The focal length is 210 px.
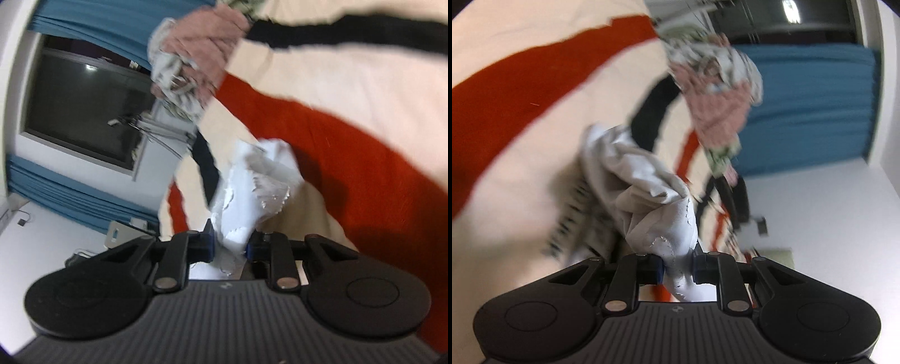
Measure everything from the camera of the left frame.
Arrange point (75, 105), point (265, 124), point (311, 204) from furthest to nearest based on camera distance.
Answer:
1. point (75, 105)
2. point (265, 124)
3. point (311, 204)

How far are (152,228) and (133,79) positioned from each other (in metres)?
1.423

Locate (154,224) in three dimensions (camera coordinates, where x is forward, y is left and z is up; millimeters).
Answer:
(1953, 735, -512)

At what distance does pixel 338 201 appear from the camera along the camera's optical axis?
7.18 inches

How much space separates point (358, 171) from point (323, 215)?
0.185 feet

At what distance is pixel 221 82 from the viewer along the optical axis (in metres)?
0.622

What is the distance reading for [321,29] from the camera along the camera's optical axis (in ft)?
0.930

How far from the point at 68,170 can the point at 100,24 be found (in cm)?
140.4

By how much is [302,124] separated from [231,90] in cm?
33.4

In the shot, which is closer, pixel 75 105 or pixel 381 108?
pixel 381 108

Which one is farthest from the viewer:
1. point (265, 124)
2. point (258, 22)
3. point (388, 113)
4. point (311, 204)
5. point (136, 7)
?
point (136, 7)

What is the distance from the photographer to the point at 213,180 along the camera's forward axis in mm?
477

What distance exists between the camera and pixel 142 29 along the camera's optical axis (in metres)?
1.245

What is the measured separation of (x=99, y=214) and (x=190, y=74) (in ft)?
5.304

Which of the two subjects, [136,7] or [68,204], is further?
[68,204]

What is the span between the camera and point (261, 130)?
0.357m

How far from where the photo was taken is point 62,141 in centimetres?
157.5

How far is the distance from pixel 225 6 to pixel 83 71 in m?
1.382

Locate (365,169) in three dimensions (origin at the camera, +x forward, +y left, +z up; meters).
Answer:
(0.165, -0.129, 0.004)

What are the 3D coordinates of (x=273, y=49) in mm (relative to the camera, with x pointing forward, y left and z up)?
(426, -107, 297)

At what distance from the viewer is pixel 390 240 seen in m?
0.122

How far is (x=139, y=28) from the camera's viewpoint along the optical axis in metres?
1.235
